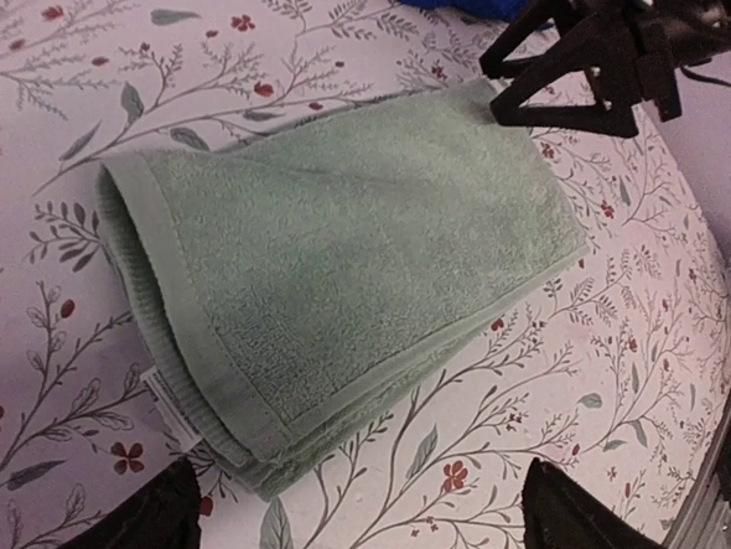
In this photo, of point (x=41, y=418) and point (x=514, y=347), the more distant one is point (x=514, y=347).
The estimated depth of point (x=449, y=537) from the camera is 17.4 centimeters.
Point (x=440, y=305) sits 19.8 centimeters from the camera.
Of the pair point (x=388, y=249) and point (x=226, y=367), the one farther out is point (x=388, y=249).
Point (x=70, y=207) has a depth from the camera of 15.5 centimeters.
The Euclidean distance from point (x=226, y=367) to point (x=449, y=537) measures 13.4 centimeters.
